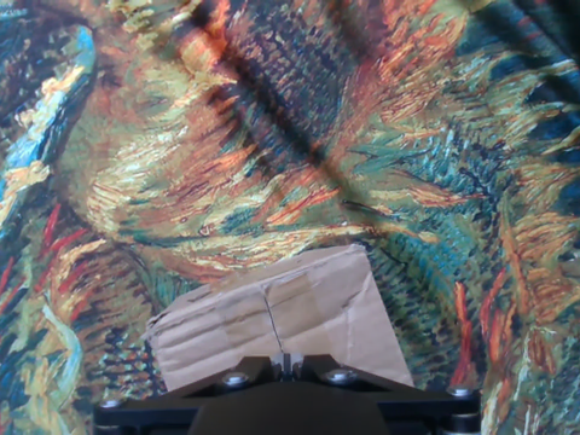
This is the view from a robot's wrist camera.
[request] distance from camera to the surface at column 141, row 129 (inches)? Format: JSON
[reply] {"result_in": 15.6}
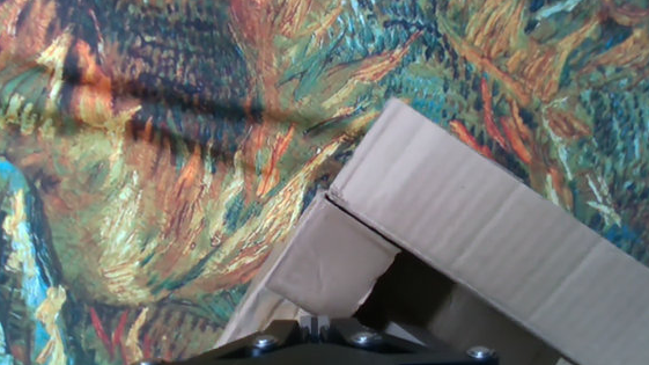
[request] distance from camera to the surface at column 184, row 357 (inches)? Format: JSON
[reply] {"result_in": 15.3}
